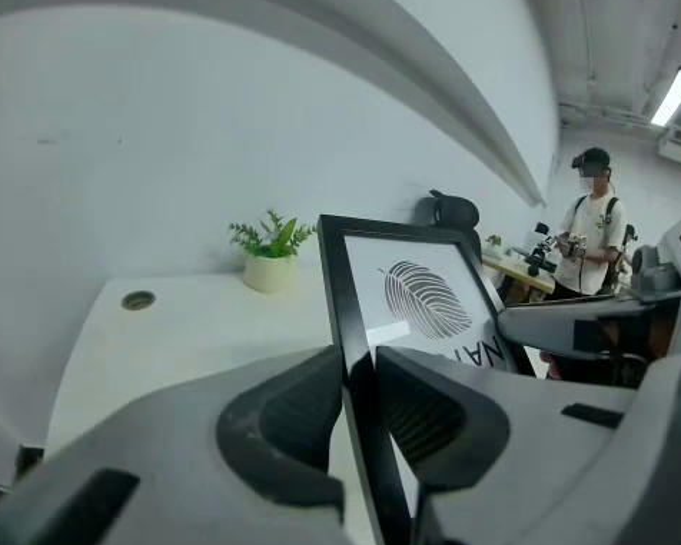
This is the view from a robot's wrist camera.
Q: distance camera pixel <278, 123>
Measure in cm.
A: The depth is 42.9 centimetres.
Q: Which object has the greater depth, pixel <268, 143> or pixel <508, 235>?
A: I'd go with pixel <508, 235>.
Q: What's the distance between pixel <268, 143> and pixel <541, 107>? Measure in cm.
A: Estimated: 242.8 centimetres.
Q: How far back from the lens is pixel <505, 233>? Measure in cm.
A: 200.0 centimetres from the camera.
